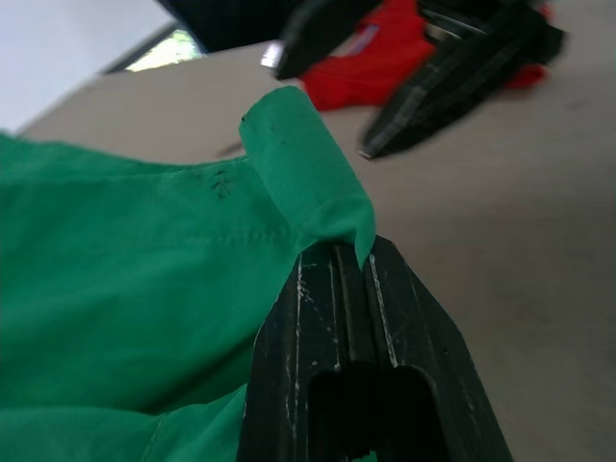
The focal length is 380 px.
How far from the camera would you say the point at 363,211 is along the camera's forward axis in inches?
3.27

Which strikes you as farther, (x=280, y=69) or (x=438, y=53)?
(x=280, y=69)

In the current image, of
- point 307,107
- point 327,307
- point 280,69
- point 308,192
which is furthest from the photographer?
point 280,69

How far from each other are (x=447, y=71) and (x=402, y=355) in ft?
0.350

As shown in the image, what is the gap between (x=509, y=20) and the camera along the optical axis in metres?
0.128

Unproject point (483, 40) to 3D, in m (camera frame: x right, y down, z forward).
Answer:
(0.062, -0.066, 0.132)

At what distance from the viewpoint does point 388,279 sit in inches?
2.73

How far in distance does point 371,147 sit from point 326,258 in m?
0.056

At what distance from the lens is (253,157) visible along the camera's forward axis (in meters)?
0.109

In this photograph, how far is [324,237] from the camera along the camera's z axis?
8.1 cm

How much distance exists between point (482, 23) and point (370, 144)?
6.6 cm

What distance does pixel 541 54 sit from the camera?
5.24 inches

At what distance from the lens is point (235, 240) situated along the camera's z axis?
0.411 ft

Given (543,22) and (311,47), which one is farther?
(311,47)

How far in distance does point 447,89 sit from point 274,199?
7.3 centimetres

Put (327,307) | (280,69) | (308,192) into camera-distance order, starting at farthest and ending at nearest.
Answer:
(280,69) > (308,192) > (327,307)

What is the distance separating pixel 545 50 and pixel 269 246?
0.120 metres

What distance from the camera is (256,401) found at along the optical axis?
0.055 metres

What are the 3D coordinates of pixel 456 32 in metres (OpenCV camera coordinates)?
(0.056, -0.074, 0.141)

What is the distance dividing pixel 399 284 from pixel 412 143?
0.069 meters

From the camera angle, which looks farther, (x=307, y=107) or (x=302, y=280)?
(x=307, y=107)

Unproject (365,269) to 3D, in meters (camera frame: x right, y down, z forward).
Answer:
(0.011, 0.007, 0.072)

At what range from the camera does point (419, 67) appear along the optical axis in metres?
0.129
